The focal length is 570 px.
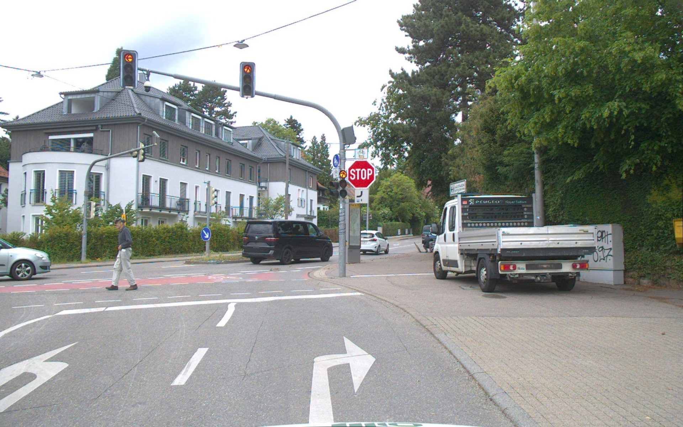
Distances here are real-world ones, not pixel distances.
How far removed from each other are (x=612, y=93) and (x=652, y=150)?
1.46 metres

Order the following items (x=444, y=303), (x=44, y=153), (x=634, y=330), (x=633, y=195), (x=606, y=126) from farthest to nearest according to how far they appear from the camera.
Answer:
1. (x=44, y=153)
2. (x=633, y=195)
3. (x=606, y=126)
4. (x=444, y=303)
5. (x=634, y=330)

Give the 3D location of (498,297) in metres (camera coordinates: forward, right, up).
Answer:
(11.41, 3.02, -1.65)

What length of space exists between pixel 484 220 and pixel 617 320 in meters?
6.18

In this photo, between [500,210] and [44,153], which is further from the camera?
[44,153]

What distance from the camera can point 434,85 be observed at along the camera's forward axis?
27.9 meters

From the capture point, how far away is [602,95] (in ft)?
46.0

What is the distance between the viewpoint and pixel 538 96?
1406 cm

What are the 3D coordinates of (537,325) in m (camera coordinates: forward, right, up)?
(8.13, 2.69, -1.56)

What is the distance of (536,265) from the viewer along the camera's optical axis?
1199 cm

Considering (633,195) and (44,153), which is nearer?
(633,195)

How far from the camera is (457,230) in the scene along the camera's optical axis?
1471 centimetres

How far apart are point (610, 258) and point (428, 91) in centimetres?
1338

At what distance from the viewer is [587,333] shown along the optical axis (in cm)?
740

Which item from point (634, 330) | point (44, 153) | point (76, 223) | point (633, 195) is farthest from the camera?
point (44, 153)

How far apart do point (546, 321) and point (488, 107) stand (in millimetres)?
12218

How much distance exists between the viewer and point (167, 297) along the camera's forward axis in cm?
1207

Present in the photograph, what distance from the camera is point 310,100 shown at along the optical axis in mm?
17911

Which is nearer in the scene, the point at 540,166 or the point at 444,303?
the point at 444,303

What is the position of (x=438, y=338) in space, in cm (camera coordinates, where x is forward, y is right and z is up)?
(718, 114, -154)

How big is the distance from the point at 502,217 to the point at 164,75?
33.2 feet

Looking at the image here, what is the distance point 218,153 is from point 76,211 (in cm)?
1766

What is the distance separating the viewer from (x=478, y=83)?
25.3 metres
